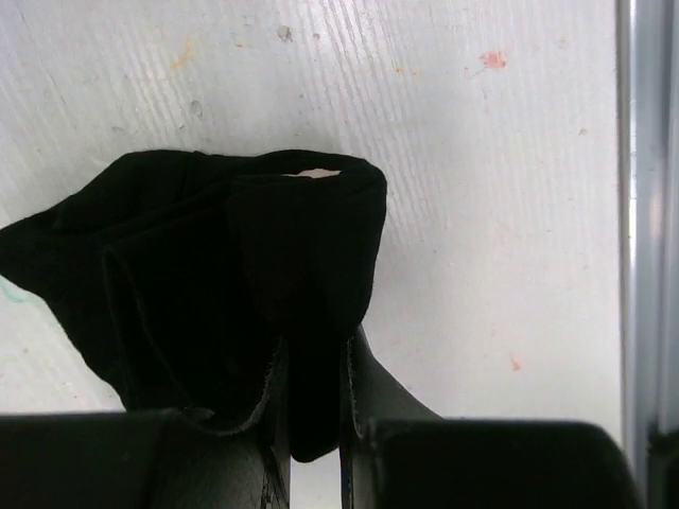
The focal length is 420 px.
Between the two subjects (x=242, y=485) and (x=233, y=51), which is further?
(x=233, y=51)

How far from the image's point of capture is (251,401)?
82 millimetres

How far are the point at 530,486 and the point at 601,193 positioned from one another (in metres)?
0.17

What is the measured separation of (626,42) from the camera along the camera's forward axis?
14.5cm

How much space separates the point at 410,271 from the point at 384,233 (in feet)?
0.06

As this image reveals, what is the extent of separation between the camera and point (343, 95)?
0.13 meters

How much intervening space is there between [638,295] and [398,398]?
163 mm

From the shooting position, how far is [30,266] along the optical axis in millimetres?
123

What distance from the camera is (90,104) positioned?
0.387 ft

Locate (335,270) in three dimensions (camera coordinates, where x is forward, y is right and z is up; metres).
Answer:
(0.119, -0.003, -0.004)

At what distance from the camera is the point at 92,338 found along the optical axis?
0.13 meters

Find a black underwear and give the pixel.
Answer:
(244, 276)

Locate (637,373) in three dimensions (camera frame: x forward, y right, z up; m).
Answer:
(0.205, 0.146, -0.058)

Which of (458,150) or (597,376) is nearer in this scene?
(458,150)

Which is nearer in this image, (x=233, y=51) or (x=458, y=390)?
(x=233, y=51)

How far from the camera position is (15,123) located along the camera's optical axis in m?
0.12

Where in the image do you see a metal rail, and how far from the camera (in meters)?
(637, 212), 0.171 meters

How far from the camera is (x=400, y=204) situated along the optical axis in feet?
0.49
